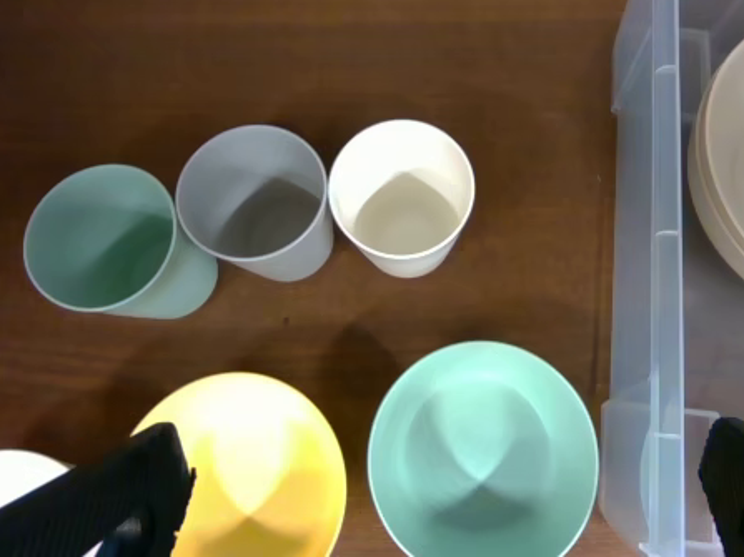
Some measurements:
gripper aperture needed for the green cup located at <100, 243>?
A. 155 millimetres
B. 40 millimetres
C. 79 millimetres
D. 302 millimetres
C
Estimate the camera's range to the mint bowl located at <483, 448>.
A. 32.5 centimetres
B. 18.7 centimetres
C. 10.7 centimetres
A
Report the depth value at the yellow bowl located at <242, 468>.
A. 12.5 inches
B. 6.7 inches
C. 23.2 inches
A
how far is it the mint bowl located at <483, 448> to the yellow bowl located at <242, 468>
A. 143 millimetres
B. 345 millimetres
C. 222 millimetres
A
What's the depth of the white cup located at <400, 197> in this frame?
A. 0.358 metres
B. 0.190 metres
A
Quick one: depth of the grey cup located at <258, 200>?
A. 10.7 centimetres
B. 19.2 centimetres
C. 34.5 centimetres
C
